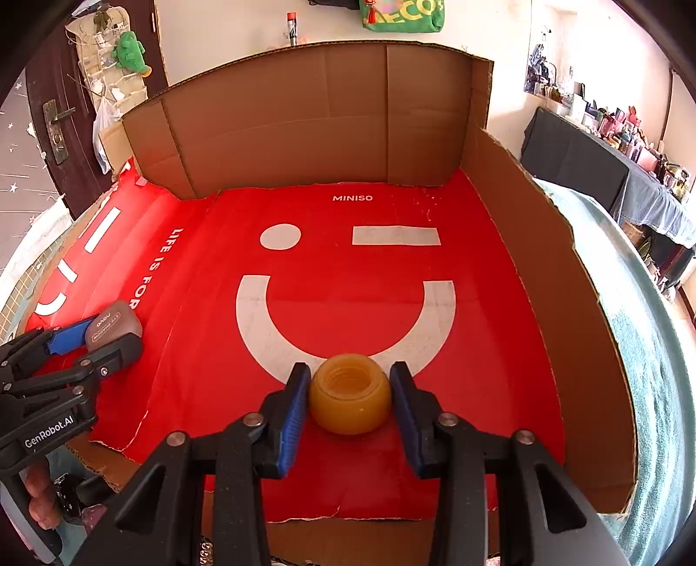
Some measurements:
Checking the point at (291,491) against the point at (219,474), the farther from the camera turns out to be the point at (291,491).
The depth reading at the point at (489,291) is 5.6 inches.
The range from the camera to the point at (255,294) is 6.3 inches.
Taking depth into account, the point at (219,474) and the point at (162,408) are 4.0 inches apart.
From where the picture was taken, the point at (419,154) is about 8.0 inches away.
